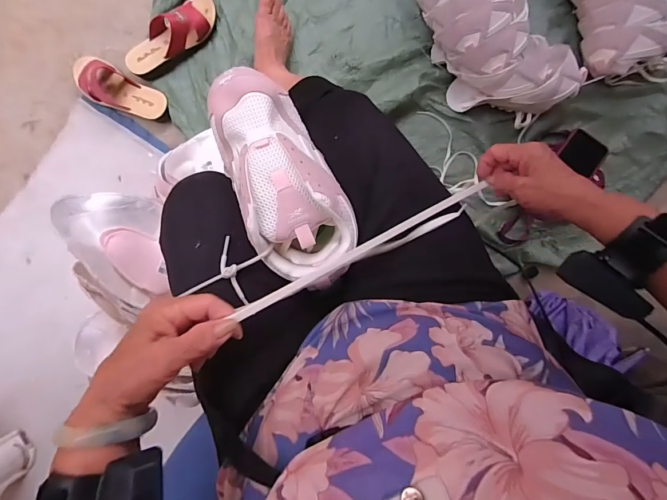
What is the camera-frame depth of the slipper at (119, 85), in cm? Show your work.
Opposite edges: (73, 66), (163, 116)
Real size parallel to the image plane ≈ 21.6 cm
Size in pixels = √((163 − 73)² + (116 − 66)²) = 103 px
Focal length ≈ 370 px
Distance = focal length × real size / size in pixels = 370 × 21.6 / 103 = 77.6 cm
